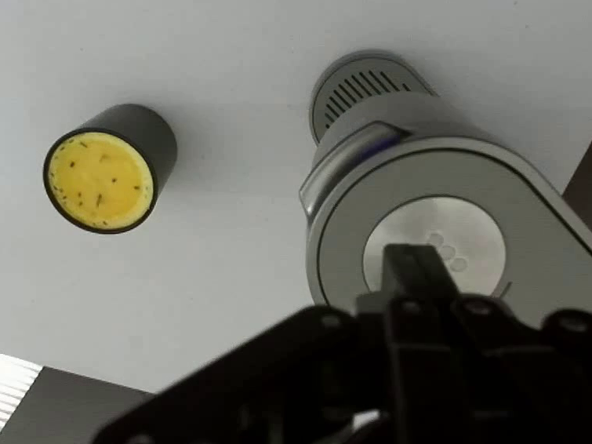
range to pixel (591, 188) = 84 centimetres
pixel (0, 141) depth (from camera) = 56 centimetres
pixel (146, 381) observed depth = 68 centimetres
estimated depth of pixel (404, 235) = 23 centimetres
which nearer pixel (429, 307) or pixel (406, 247) = pixel (429, 307)
distance from camera to pixel (394, 317) = 12 centimetres
